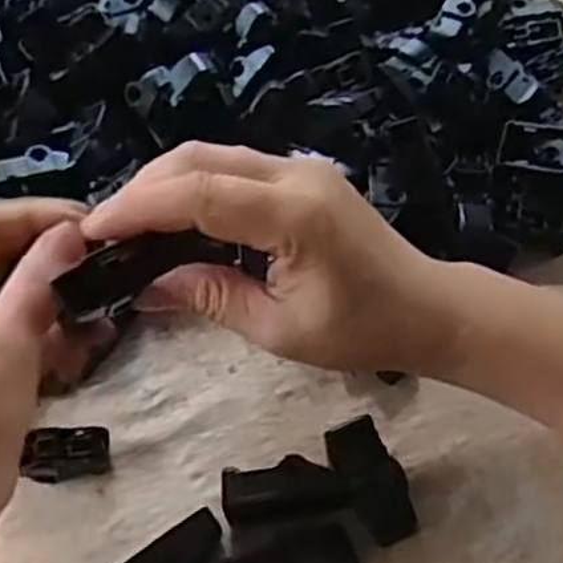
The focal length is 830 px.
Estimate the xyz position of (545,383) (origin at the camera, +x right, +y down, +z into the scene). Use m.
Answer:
(0.096, 0.037, 0.295)

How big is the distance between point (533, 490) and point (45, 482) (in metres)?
0.205

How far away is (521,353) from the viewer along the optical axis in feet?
0.964

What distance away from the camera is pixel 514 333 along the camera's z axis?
0.295m

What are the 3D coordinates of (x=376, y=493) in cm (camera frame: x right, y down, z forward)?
(3.9, 8.6, 33.1)

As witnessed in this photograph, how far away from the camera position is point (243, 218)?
0.261 meters

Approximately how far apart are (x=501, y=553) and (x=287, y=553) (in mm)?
85

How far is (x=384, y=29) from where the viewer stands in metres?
0.461

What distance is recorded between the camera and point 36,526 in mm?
353

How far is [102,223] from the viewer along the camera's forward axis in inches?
10.63

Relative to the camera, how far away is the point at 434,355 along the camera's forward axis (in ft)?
0.950

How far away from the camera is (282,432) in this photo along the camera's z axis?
1.185 feet

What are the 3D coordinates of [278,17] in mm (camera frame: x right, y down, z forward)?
(-1, -144, 456)

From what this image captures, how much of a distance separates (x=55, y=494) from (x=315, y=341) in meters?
0.151

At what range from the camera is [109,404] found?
378 millimetres

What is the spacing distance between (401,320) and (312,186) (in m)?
0.057
